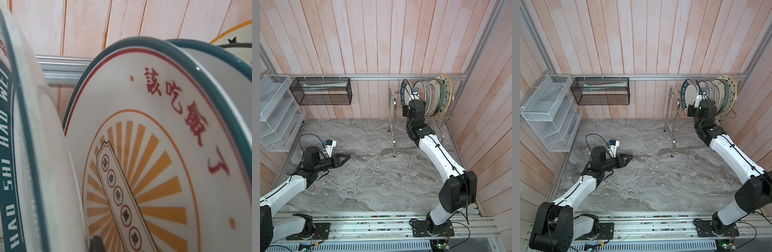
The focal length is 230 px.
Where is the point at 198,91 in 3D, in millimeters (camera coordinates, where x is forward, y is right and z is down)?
(98, 27, -13)

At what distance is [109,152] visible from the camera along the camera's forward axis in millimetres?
175

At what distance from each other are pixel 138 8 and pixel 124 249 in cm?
30.4

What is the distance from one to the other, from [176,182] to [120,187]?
50 mm

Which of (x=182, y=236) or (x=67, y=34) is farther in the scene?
(x=67, y=34)

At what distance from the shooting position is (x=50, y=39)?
32.1cm

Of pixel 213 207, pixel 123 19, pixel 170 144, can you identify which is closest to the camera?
pixel 213 207

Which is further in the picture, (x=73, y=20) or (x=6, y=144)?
(x=73, y=20)

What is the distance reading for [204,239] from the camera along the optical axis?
10.5cm

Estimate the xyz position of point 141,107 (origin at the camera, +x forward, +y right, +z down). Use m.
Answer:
(0.143, 0.008, -0.011)

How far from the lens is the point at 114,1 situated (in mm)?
327

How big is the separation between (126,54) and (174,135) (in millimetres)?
54

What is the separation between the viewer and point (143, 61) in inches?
5.14

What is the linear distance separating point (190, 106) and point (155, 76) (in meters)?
0.029

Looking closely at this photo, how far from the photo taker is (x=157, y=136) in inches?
5.30

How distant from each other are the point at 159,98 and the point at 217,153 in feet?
0.143

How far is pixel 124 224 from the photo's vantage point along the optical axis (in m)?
0.155

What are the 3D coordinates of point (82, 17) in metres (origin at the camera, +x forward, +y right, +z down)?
(0.322, -0.063, -0.147)

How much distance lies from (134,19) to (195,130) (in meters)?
0.286

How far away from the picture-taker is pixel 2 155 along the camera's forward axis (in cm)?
15.3

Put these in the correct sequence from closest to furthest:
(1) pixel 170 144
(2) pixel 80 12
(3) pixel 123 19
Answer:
(1) pixel 170 144
(2) pixel 80 12
(3) pixel 123 19

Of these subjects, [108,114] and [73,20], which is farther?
[73,20]

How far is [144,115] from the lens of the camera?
142 millimetres
